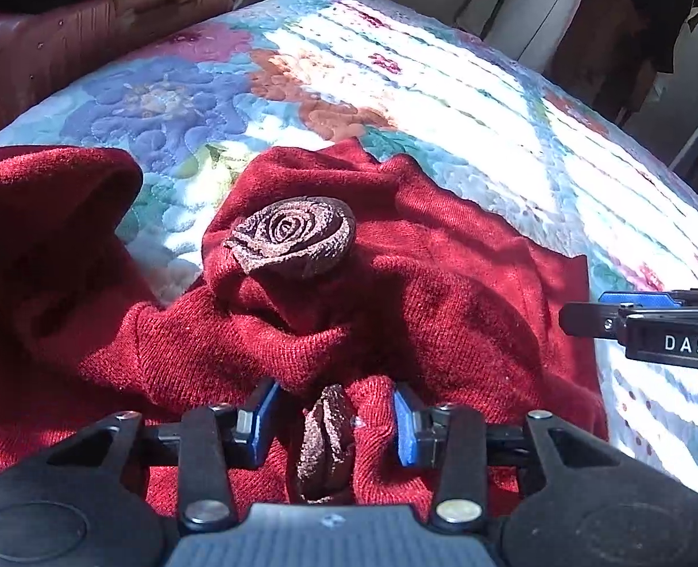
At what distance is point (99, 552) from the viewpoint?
0.147 feet

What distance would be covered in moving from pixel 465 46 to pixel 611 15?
23.64 inches

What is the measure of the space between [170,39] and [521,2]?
1029 mm

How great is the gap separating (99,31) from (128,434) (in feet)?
1.313

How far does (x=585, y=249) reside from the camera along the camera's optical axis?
0.374m

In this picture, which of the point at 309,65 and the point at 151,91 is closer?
the point at 151,91

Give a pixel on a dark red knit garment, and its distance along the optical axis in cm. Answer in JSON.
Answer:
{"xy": [440, 288], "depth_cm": 15.8}

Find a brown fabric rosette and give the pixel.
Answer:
(292, 236)

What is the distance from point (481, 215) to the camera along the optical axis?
32.7 centimetres

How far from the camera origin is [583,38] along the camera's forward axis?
922 mm

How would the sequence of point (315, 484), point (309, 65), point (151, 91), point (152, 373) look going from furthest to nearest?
point (309, 65) > point (151, 91) > point (152, 373) > point (315, 484)

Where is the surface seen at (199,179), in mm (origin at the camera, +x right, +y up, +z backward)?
(-97, 68, -263)

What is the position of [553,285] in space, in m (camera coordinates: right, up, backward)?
(0.156, -0.001, -0.302)

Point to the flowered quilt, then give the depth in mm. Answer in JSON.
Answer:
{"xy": [382, 76], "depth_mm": 469}

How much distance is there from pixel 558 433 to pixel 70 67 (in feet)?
1.407

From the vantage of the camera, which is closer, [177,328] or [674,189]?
[177,328]

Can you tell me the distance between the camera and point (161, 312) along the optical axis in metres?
0.159

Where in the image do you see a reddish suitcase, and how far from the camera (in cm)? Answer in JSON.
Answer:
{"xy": [37, 47], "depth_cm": 24.3}

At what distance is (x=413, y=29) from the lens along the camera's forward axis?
67.1cm

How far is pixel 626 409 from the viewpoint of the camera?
0.261 metres

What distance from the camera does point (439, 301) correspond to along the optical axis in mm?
157
